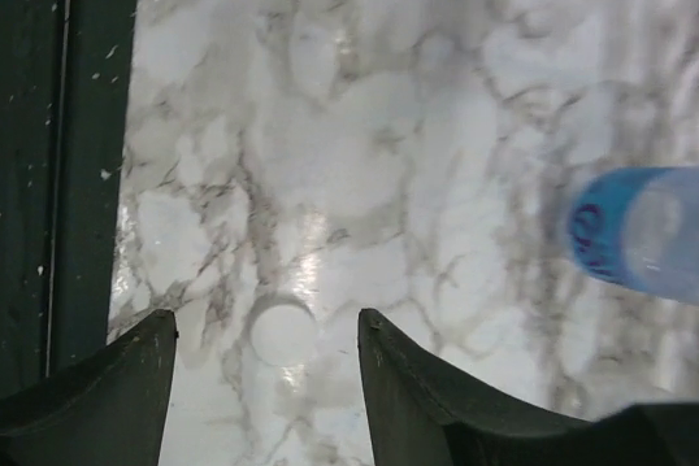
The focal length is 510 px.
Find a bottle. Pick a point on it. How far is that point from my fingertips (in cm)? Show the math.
Where the fingertips would meet: pixel (265, 322), depth ≈ 14.9 cm
Bottle: pixel (630, 225), depth ≈ 23.6 cm
Forward = object depth - fingertip depth = 23.6 - 14.9 = 8.7 cm
Right of the fingertips ≈ 16.7 cm
Down from the fingertips ≈ -3.3 cm
Distance = √(forward² + right² + down²) = √(8.7² + 16.7² + (-3.3)²) = 19.1 cm
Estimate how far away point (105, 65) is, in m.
0.266
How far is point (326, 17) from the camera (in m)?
0.265
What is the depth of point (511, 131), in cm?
28.8
